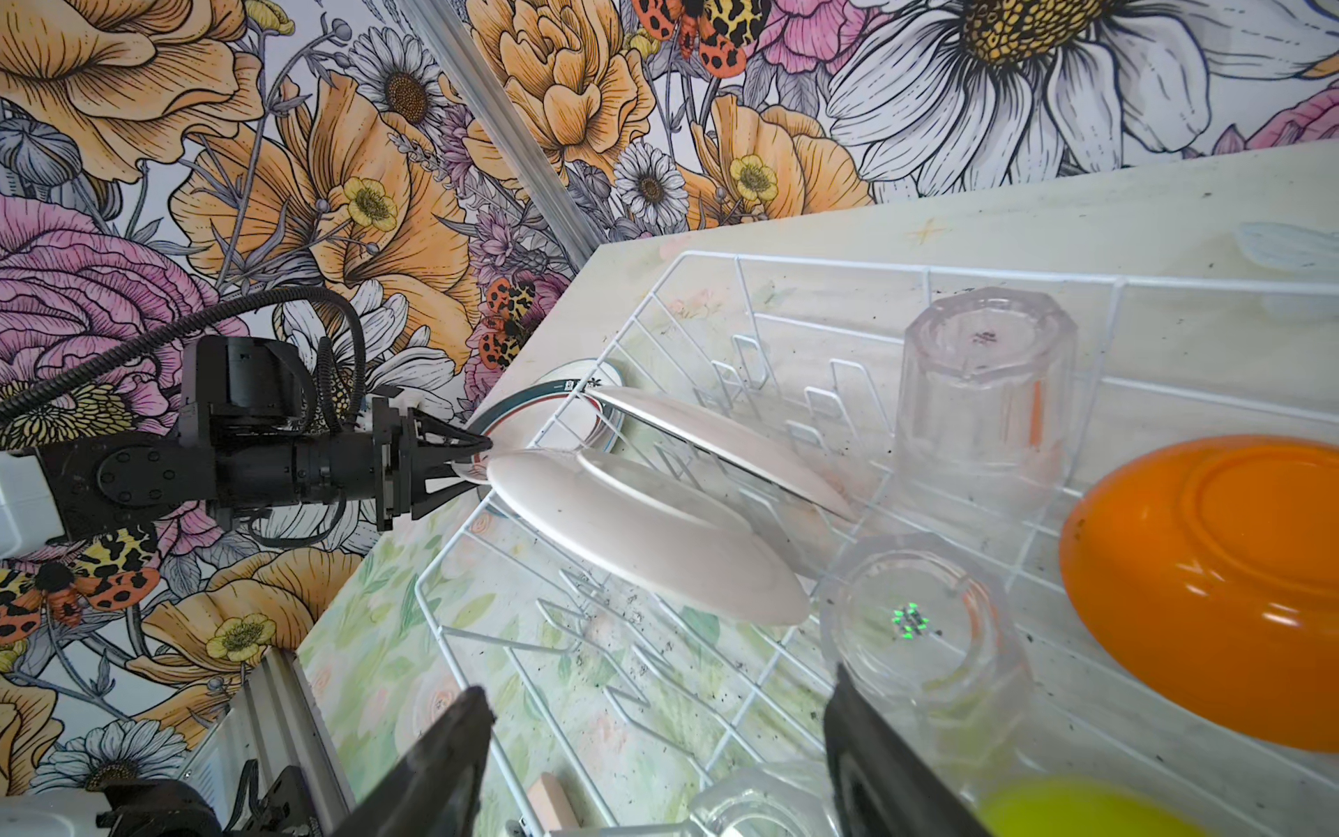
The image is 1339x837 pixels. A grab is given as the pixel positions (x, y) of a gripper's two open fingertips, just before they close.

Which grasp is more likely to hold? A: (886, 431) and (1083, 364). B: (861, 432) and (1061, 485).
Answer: A

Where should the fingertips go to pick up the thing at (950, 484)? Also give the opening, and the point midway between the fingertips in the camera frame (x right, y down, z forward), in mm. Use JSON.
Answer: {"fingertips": [[885, 394], [1101, 382]], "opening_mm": 90, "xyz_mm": [167, -26, 240]}

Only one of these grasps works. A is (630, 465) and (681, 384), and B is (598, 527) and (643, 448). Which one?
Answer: A

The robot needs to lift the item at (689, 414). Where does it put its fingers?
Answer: [[643, 464], [682, 391]]

